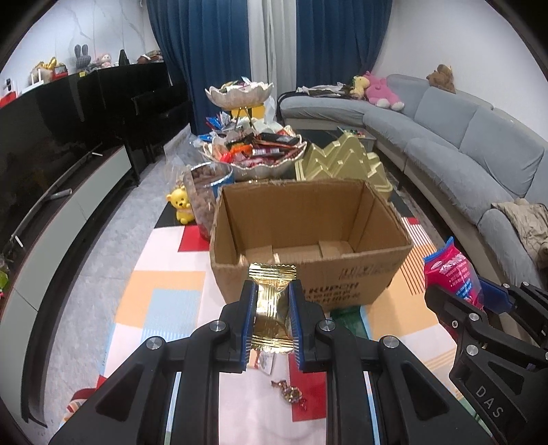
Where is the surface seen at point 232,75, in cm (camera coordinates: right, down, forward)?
(-45.4, -180.4, 190.0)

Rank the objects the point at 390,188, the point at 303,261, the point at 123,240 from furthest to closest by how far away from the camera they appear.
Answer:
the point at 123,240 > the point at 390,188 > the point at 303,261

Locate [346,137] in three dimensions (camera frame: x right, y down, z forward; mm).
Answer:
(146, -186, 363)

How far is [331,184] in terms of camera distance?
31.0cm

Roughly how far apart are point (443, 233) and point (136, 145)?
2.44 metres

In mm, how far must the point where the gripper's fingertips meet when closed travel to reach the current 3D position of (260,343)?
37

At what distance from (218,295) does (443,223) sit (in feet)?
4.46

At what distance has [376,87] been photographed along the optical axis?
5.581 ft

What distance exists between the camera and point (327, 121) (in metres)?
1.66

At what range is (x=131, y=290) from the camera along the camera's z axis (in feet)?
1.13

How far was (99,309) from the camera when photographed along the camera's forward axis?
0.71m

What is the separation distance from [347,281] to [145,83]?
8.245ft

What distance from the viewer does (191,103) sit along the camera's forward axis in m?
2.08

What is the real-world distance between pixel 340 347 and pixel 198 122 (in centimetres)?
276.6

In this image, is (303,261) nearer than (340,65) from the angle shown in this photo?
Yes

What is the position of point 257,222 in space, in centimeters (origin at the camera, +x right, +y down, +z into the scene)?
(-2.4, -1.7, 35.1)

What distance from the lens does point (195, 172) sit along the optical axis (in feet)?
1.30

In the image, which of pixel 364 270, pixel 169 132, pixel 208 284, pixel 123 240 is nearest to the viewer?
pixel 364 270

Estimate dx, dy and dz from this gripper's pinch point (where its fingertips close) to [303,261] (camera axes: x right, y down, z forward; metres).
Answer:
(0.031, -0.007, 0.070)

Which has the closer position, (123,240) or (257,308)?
(257,308)

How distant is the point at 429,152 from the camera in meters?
0.85

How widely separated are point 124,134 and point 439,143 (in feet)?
7.59

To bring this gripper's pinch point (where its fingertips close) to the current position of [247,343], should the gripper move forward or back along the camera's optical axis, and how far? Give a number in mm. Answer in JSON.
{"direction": "back", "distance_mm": 55}

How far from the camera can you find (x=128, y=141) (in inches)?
51.17

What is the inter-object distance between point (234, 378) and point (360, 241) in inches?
12.06

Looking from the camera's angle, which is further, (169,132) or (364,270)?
(169,132)

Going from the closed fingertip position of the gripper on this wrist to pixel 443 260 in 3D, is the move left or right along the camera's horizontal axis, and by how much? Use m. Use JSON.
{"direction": "right", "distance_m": 0.114}
